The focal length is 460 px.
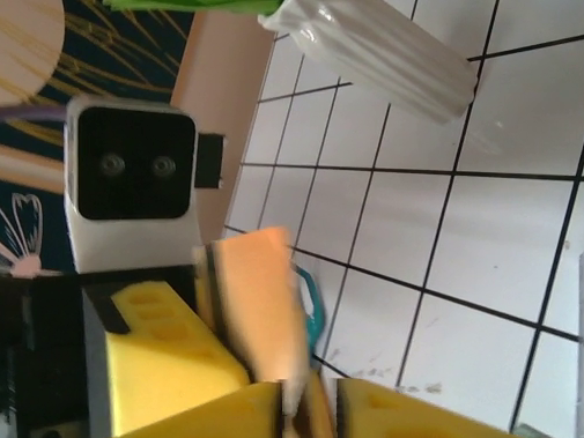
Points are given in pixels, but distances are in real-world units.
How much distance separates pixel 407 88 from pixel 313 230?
212 millimetres

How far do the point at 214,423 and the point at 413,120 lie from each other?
15.76 inches

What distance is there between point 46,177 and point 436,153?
526mm

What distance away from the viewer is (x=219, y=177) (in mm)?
189

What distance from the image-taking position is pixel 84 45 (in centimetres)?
64.7

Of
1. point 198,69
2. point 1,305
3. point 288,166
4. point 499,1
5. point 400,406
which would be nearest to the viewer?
point 400,406

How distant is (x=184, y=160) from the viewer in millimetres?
177

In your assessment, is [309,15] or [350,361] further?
[350,361]

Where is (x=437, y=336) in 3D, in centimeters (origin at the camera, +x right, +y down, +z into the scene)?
(11.4, 9.2, 35.2)

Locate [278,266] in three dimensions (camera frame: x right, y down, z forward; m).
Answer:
(-0.003, 0.011, 0.106)

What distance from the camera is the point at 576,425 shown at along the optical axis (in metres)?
0.26

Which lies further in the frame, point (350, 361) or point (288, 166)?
point (288, 166)

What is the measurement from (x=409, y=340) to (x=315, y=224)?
18.8cm

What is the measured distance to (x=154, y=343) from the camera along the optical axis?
11.0 cm

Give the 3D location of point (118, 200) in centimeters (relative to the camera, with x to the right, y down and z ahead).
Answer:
(-6.3, -0.7, 16.8)

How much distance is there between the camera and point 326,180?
52.2 cm

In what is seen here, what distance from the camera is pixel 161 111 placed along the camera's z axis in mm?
168

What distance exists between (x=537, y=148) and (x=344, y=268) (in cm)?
21.1

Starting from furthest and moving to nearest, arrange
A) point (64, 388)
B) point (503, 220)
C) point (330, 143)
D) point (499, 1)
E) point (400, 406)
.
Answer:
point (330, 143), point (499, 1), point (503, 220), point (64, 388), point (400, 406)

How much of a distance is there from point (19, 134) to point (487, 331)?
2.030 feet

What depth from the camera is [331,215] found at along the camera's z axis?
1.636 feet

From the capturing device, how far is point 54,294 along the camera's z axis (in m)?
0.15

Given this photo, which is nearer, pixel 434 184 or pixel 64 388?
pixel 64 388
